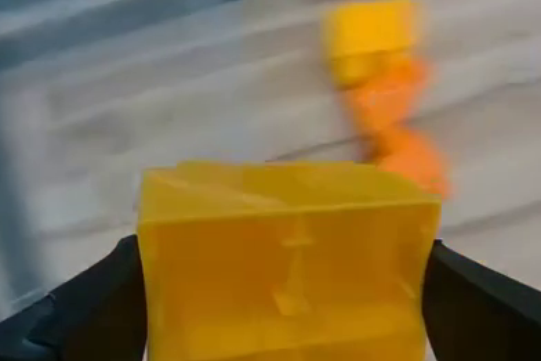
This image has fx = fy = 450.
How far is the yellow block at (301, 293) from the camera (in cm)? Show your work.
Real size ≈ 5.9 cm
Edge pixels: (146, 293), (420, 293)
Size in the image = 420 − 146 = 274 px
Depth = focal length × real size ÷ size in the image = 450 × 5.9 ÷ 274 = 9.7 cm
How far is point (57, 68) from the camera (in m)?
0.37
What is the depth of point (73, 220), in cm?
37.8
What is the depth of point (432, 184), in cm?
34.6
